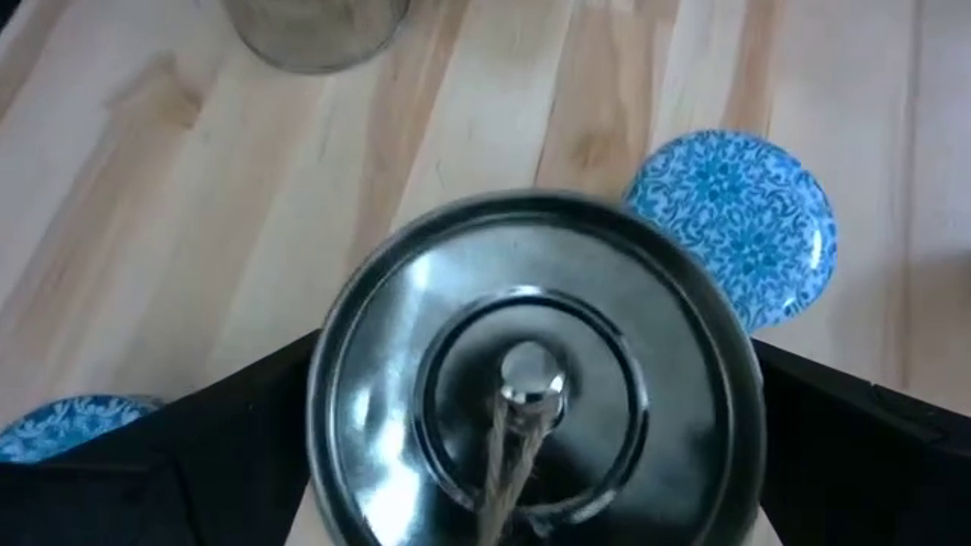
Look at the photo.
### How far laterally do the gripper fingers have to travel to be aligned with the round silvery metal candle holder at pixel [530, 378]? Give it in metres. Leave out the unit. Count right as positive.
-0.004

